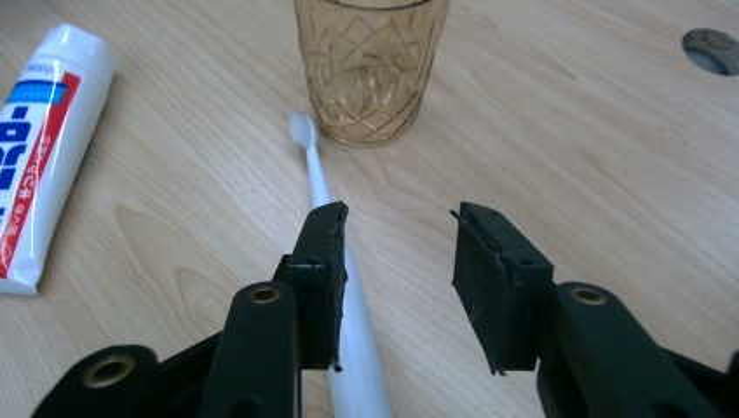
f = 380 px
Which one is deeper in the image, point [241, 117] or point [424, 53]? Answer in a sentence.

Ranking point [424, 53] and point [241, 117] by depth, the farther comes out as point [241, 117].

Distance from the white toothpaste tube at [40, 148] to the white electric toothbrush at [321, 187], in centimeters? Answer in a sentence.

The white toothpaste tube at [40, 148] lies at a distance from the white electric toothbrush at [321, 187] of about 14.9 cm.

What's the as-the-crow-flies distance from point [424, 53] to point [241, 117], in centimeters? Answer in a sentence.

The vector from point [424, 53] to point [241, 117] has a length of 12.9 cm.

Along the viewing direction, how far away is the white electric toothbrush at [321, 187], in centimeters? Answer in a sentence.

In camera coordinates, the white electric toothbrush at [321, 187] has a depth of 21.8 cm.

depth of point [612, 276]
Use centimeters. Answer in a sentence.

The camera is separated from point [612, 276] by 20.9 cm.

